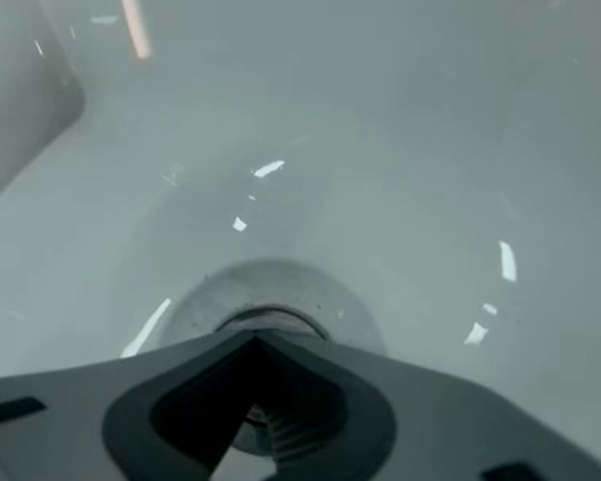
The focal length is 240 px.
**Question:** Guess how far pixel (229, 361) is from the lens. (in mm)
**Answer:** 83 millimetres

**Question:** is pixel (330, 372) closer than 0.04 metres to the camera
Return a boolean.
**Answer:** false

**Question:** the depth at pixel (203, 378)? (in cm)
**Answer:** 6.9 centimetres

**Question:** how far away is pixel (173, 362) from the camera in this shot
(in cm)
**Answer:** 7.2 centimetres

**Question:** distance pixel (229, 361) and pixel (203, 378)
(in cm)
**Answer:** 1.5 centimetres

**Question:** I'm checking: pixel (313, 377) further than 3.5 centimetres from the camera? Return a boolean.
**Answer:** true

